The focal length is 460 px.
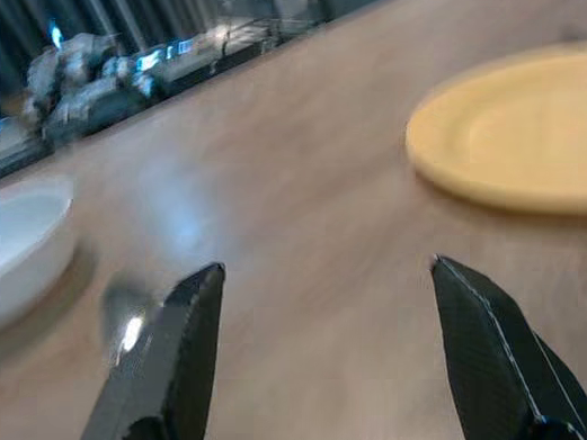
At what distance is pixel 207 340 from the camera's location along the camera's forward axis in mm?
92

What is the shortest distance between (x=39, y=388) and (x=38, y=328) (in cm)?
6.2

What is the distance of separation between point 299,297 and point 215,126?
0.358 metres

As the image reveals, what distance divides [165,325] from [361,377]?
0.154 meters

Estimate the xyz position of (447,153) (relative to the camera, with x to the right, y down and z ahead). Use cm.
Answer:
(10.9, -4.7, 32.4)

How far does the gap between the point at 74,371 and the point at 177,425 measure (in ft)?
0.811

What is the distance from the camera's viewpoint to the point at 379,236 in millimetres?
291

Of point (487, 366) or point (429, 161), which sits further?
point (429, 161)

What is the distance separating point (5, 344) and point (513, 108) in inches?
16.35

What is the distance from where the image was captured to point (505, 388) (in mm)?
72

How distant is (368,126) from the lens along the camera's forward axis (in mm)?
428

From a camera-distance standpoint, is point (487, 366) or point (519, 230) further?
point (519, 230)

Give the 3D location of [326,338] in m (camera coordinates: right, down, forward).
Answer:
(0.017, 0.061, 0.239)

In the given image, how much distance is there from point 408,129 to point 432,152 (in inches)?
1.61

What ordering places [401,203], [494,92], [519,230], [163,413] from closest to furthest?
[163,413] → [519,230] → [401,203] → [494,92]

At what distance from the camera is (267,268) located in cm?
30.1

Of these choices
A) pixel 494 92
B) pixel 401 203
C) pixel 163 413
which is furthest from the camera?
pixel 494 92

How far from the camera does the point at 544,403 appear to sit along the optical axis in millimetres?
67

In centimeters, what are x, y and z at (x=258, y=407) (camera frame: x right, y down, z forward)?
(-1.6, 8.9, 21.8)

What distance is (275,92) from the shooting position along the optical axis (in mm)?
609

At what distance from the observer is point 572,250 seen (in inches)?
9.20

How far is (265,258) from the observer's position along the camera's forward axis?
31.1cm

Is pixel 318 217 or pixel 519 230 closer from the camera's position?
pixel 519 230
